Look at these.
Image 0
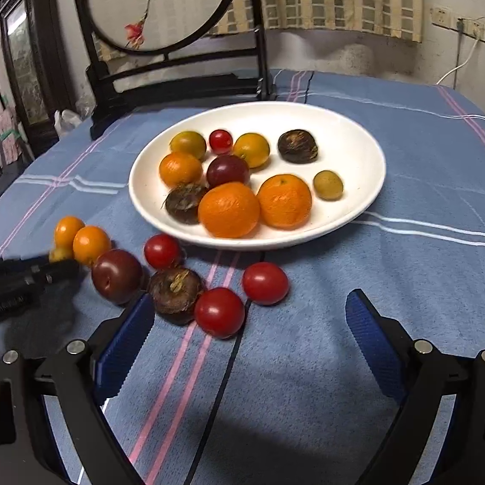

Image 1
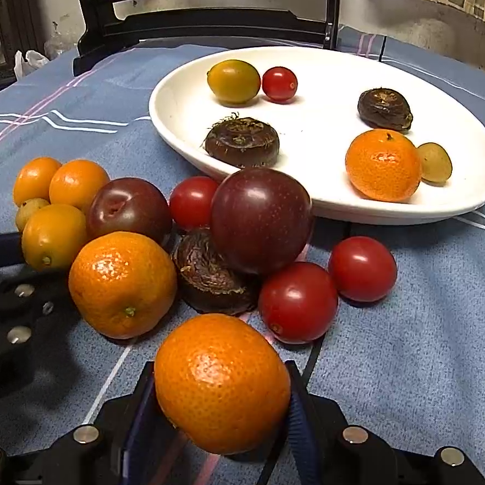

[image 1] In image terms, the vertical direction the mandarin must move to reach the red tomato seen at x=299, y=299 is up.
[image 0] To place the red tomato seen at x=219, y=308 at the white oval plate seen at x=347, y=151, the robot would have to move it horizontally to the right in the image.
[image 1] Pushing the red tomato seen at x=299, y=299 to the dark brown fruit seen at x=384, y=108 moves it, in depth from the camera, farther
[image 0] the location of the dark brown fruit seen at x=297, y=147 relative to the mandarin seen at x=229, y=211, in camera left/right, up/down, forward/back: 0.063 m to the right, 0.068 m up and 0.080 m forward
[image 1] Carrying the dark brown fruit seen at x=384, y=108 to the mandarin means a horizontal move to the left in the frame.
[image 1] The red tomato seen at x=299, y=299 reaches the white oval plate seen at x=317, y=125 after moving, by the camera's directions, 0.044 m to the right, 0.122 m up and 0.106 m forward.
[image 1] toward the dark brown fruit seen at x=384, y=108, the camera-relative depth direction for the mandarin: farther
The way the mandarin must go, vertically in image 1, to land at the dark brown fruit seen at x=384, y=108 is up.
